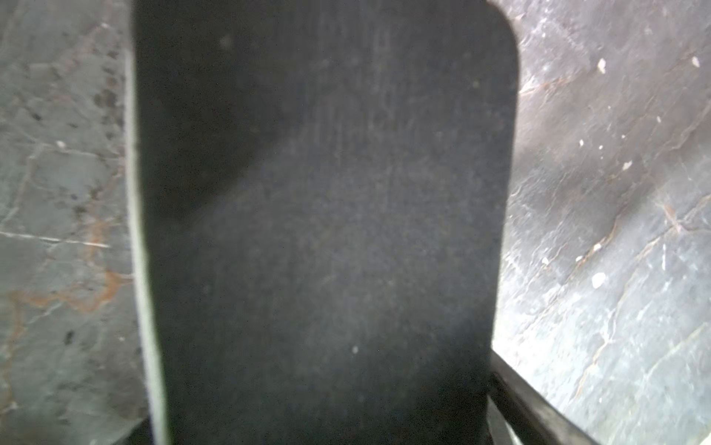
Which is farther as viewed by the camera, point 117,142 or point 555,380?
point 555,380

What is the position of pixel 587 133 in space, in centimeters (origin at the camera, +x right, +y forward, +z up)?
(11.0, 11.7, 3.5)

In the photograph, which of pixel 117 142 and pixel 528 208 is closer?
pixel 117 142

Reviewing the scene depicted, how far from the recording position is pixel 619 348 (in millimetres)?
141

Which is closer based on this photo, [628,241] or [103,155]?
[103,155]

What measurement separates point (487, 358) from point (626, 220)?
124 millimetres

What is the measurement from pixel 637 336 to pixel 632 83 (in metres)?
0.130

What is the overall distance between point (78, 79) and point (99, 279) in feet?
0.192

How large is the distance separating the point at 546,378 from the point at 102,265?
20.3 centimetres

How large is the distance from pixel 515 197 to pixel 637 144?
7.4cm

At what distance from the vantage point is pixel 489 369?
2.79 inches

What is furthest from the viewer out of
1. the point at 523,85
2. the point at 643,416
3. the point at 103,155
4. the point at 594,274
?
the point at 643,416

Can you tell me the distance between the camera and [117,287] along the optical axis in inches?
3.30

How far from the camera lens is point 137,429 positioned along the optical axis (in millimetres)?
64

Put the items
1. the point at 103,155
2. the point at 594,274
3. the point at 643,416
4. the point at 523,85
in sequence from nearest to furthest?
the point at 103,155
the point at 523,85
the point at 594,274
the point at 643,416

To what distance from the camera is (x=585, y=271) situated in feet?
0.420

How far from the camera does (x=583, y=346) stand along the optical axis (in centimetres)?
13.5

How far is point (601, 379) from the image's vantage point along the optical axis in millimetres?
141

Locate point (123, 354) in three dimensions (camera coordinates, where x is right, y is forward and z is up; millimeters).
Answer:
(-81, 87, -47)

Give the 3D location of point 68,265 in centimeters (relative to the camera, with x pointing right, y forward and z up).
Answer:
(-9.2, 8.0, -1.6)

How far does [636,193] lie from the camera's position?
129 mm

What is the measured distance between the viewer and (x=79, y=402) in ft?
0.283

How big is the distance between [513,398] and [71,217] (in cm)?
13.6
